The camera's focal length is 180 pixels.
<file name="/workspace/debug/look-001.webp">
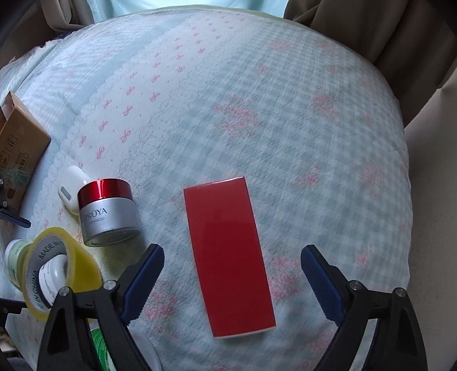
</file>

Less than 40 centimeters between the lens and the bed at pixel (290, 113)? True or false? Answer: true
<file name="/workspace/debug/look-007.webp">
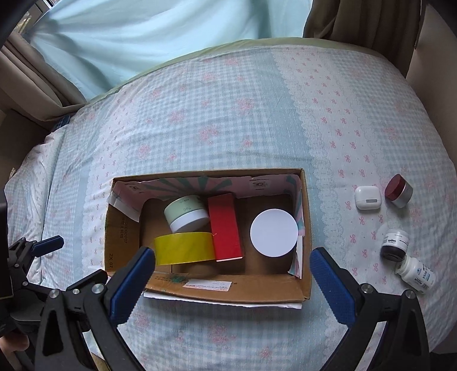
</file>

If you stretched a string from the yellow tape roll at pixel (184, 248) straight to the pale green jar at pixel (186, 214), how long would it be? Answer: ~5.7 centimeters
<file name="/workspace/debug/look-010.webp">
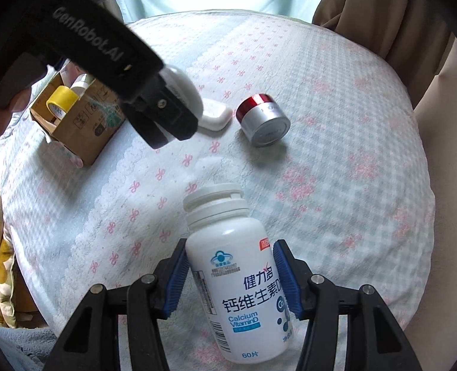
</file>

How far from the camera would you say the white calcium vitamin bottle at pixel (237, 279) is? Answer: I'd say 7.1 centimeters.
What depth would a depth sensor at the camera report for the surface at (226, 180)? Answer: Around 20.6 centimeters.
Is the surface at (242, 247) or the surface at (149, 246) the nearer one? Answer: The surface at (242, 247) is closest.
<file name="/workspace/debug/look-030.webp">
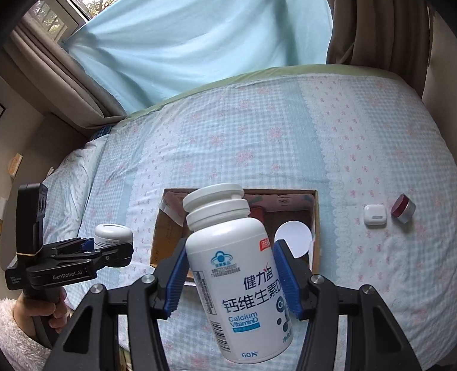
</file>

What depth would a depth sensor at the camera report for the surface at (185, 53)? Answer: 73.3 centimeters, roughly.
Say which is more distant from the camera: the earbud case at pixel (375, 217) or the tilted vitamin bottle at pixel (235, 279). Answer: That's the earbud case.
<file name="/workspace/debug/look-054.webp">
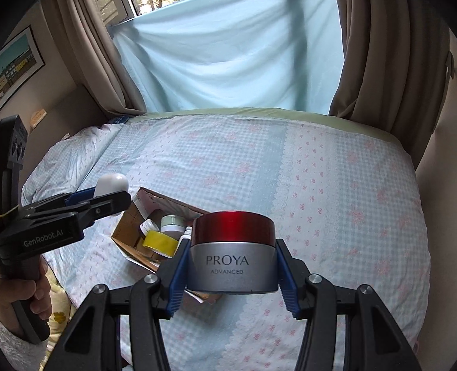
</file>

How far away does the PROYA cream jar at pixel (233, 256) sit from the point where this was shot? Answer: Estimated at 7.8 centimeters.
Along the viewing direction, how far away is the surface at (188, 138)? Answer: I'd say 72.4 centimeters.
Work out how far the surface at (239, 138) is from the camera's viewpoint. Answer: Roughly 65.1 centimeters from the viewpoint.
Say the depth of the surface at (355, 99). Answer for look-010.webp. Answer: Roughly 23.8 centimeters from the viewpoint.
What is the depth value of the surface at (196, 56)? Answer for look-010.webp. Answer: The depth is 30.4 centimeters.
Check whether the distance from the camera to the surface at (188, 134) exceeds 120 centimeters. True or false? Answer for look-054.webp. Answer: false
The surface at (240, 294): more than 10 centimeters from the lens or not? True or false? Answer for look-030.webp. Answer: false
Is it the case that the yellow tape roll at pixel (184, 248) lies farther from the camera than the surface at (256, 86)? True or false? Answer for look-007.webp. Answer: false
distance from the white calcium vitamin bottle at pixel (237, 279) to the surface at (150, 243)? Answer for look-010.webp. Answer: ~14.5 centimeters
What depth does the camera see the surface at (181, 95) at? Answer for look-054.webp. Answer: Roughly 108.2 centimeters.
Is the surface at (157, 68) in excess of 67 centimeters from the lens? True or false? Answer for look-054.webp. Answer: true
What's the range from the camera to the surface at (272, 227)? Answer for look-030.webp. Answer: 37.1 centimeters, roughly.
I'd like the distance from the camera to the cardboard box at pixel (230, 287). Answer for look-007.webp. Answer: About 22.4 centimeters.
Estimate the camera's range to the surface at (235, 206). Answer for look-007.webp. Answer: Depth: 29.5 centimeters.
